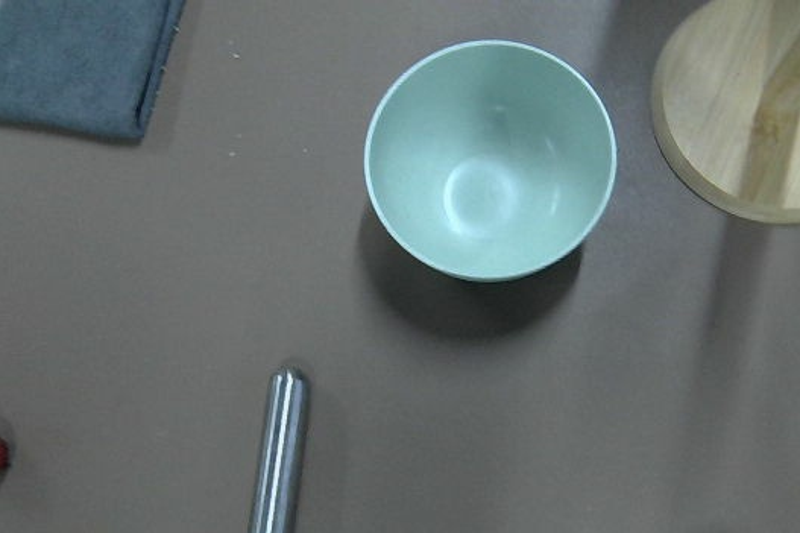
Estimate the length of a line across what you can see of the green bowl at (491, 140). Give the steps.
True size ≈ 13.3 cm
Edge pixels: (365, 160), (615, 160)
Size in the image = 615 - 365 = 250 px
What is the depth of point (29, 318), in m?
0.44
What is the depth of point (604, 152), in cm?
37.6
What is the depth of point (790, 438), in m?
0.39
